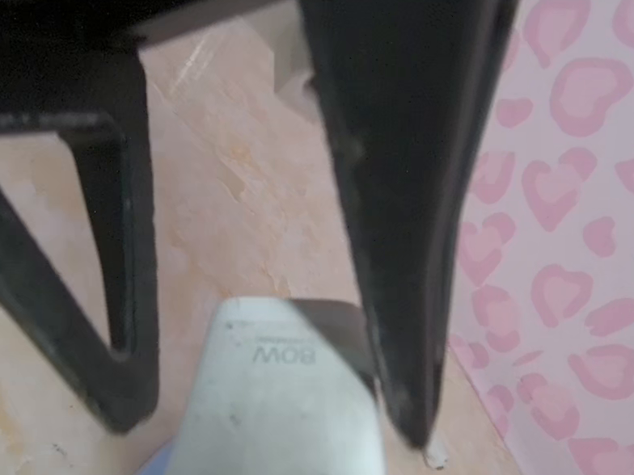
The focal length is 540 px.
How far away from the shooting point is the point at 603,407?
0.597 meters

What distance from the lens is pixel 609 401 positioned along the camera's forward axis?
59.4 centimetres

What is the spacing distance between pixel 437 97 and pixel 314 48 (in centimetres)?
1.3

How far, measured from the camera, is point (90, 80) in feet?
0.372

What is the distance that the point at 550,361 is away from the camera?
62.6cm

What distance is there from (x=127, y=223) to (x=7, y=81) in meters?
0.035

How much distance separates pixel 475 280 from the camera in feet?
2.194

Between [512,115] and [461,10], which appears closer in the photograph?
[461,10]

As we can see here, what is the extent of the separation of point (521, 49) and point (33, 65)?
0.617 metres

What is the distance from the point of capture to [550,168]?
0.622 m

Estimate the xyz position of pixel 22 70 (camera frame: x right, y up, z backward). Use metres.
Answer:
(-0.054, 0.028, -0.097)

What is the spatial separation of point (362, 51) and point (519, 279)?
63.0cm

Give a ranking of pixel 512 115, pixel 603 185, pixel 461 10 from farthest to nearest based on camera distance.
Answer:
pixel 512 115
pixel 603 185
pixel 461 10

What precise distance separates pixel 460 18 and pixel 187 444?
5.7cm

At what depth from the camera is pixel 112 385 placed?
10.3 cm

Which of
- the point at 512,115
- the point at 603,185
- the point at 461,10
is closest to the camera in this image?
the point at 461,10

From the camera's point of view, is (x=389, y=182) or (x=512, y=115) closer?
(x=389, y=182)

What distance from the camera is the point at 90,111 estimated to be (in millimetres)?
112

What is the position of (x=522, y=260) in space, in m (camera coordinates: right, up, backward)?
(0.227, -0.030, -0.640)

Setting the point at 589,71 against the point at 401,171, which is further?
the point at 589,71

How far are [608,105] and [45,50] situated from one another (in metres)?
0.598

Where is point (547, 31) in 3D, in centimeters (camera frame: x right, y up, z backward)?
(23.3, 19.4, -62.1)

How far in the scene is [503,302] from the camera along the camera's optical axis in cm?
65.2
